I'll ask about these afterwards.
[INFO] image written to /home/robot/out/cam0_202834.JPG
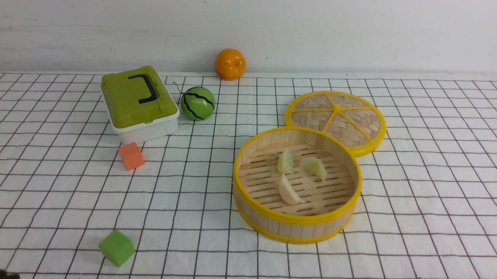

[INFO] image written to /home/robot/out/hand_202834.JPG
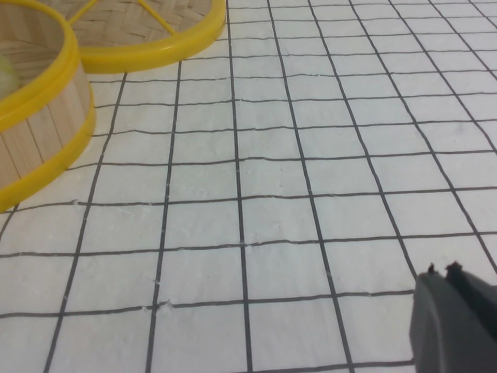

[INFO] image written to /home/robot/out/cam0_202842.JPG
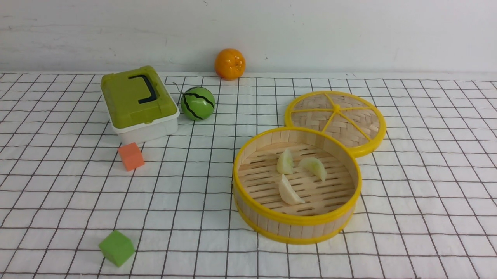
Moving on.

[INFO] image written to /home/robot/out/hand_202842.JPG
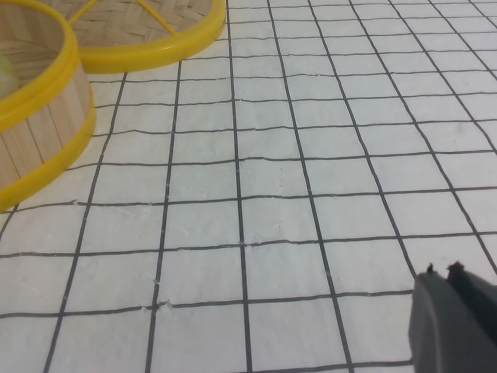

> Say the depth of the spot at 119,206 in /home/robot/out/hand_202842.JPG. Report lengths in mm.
305
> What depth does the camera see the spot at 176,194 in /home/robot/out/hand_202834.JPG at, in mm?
311
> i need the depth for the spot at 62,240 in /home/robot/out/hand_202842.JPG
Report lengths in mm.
284
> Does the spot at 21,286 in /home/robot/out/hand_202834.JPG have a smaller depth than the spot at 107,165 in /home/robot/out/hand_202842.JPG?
Yes
